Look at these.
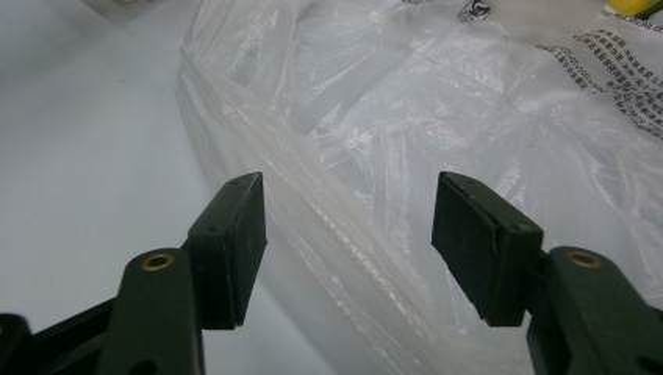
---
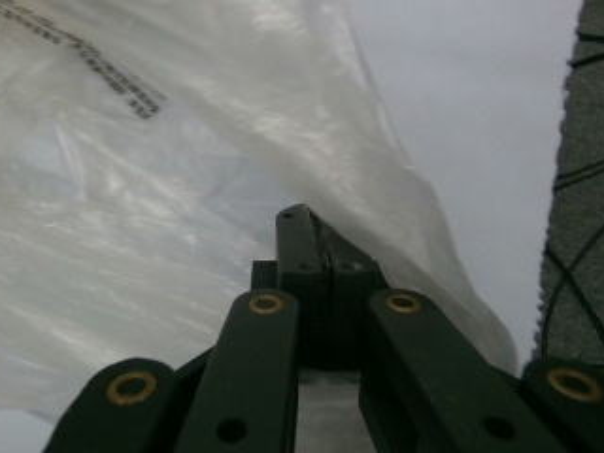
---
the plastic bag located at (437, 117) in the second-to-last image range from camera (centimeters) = 18.6
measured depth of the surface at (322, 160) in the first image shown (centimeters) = 19.1
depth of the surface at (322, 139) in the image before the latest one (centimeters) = 19.8
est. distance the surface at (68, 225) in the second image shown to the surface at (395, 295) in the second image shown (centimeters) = 11.2
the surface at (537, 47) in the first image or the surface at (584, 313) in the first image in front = surface at (584, 313) in the first image
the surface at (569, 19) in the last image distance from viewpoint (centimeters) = 14.5
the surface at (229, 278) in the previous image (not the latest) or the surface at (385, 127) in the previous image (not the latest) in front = surface at (229, 278) in the previous image (not the latest)
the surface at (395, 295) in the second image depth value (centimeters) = 7.6
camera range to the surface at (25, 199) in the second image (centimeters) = 14.0
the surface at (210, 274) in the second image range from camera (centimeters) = 12.7
